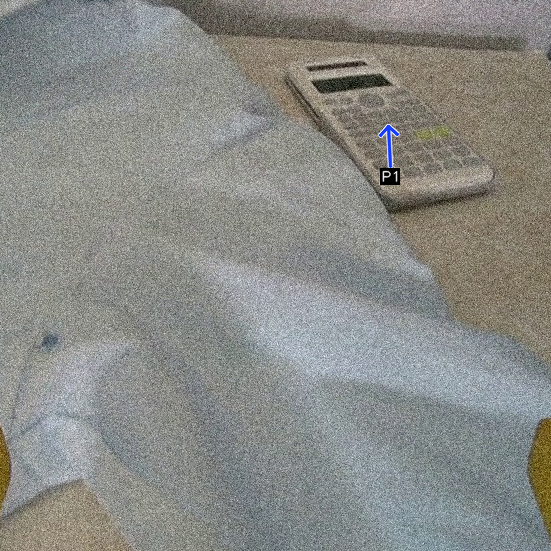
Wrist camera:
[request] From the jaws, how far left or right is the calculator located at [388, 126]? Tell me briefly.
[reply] Estimate: 80mm to the right.
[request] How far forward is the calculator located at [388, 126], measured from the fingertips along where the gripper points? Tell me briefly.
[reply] Something like 279mm.
